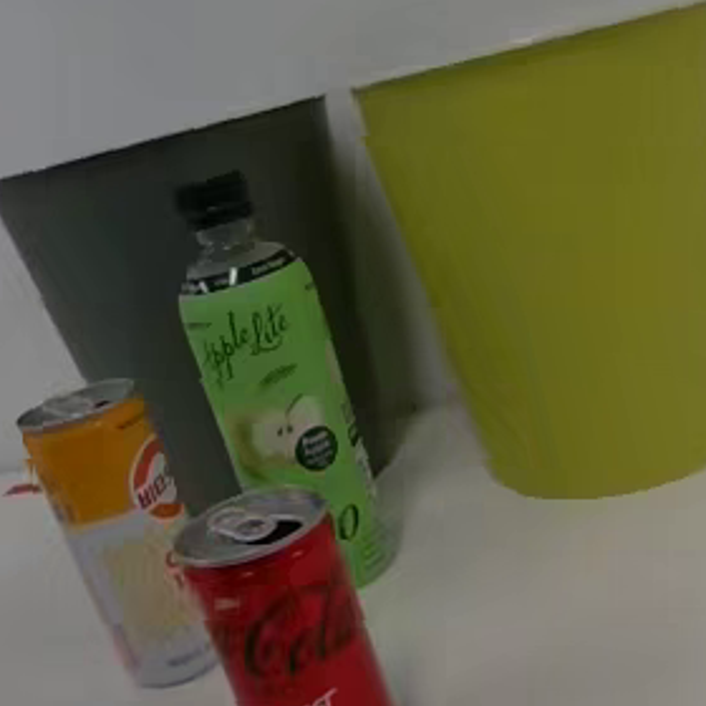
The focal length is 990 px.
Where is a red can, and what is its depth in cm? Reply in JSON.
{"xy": [291, 649], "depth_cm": 32.4}
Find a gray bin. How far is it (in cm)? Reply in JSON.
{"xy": [152, 248], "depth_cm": 49.6}
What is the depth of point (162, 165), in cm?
48.1
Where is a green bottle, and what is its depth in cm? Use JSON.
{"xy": [276, 397], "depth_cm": 44.9}
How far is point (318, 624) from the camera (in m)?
0.326
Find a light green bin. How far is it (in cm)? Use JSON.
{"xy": [578, 248], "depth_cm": 46.4}
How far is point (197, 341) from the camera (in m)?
0.445
